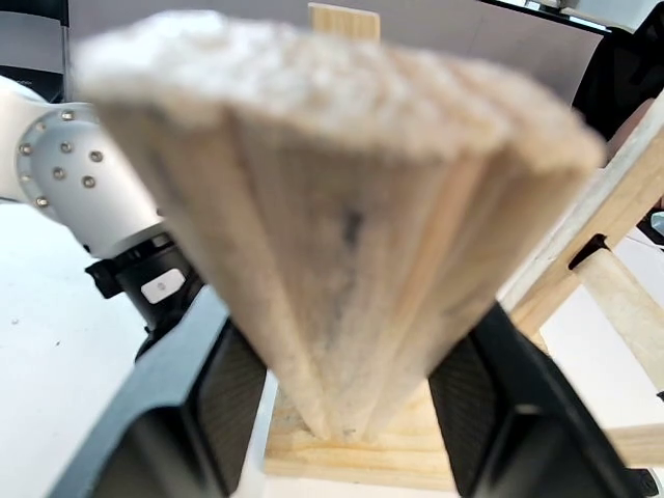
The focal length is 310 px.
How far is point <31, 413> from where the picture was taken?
Point <31, 413> sits about 19.2 cm away.
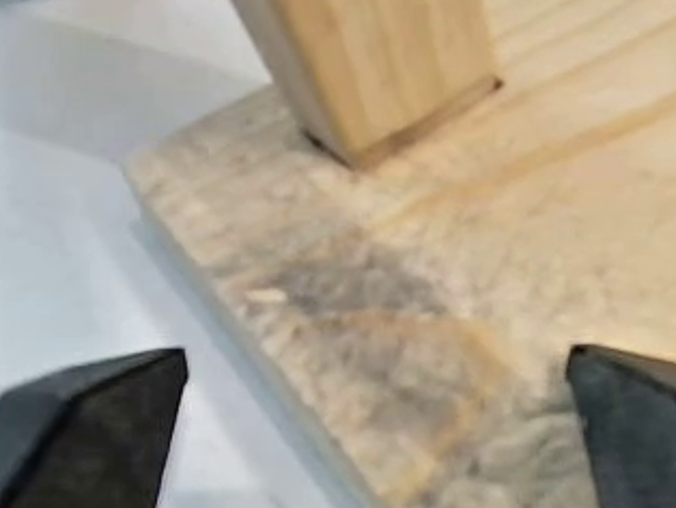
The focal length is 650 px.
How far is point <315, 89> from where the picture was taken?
Point <315, 89> sits about 13.3 cm away.
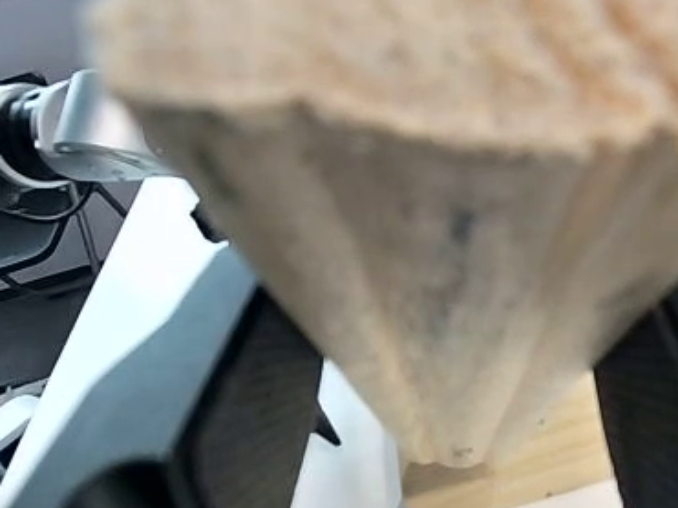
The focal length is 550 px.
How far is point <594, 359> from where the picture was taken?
Point <594, 359> sits about 7.6 cm away.
